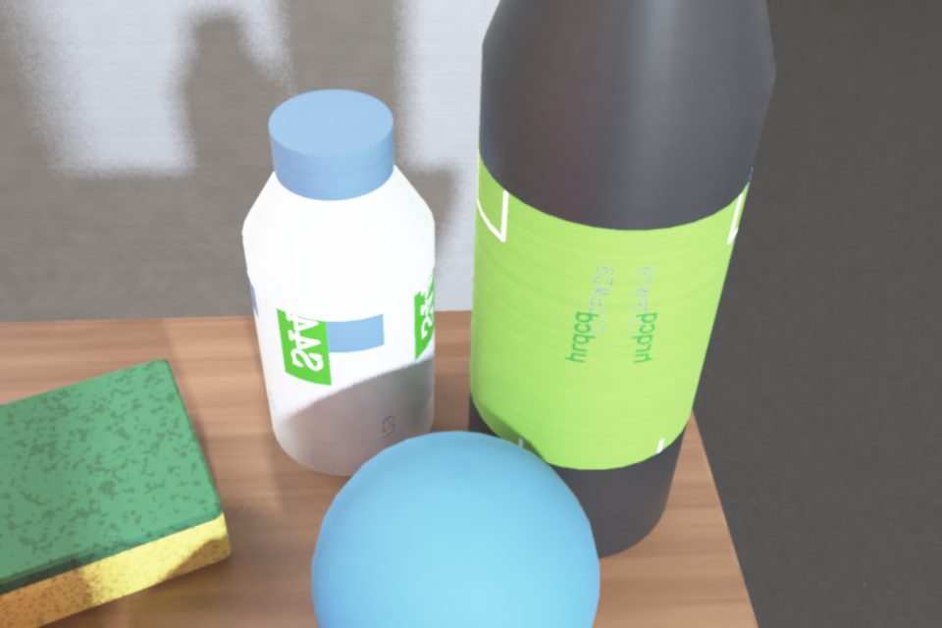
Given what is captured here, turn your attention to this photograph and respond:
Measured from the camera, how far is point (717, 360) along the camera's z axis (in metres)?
1.644

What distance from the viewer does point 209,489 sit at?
0.872 ft

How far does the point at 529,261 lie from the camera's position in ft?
0.713

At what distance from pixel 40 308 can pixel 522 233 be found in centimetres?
63.6

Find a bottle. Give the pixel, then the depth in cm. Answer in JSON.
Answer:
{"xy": [341, 285], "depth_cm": 25.1}

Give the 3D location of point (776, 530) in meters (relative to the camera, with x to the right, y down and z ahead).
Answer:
(0.420, 0.297, 1.404)

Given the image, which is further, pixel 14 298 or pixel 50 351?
pixel 14 298

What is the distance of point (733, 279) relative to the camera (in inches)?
70.67

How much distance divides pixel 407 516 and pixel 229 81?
1.604ft

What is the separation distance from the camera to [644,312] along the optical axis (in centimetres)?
21.9

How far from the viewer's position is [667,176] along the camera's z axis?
19.5 cm

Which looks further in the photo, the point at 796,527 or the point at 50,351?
the point at 796,527

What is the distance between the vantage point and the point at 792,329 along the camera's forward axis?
1704 mm

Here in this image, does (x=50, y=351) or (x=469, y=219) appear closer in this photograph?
(x=50, y=351)

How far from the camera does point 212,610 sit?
10.52 inches

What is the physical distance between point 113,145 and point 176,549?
0.465 metres

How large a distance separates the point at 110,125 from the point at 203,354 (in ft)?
1.236

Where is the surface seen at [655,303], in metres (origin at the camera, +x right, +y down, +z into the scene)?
(0.040, -0.002, 0.218)
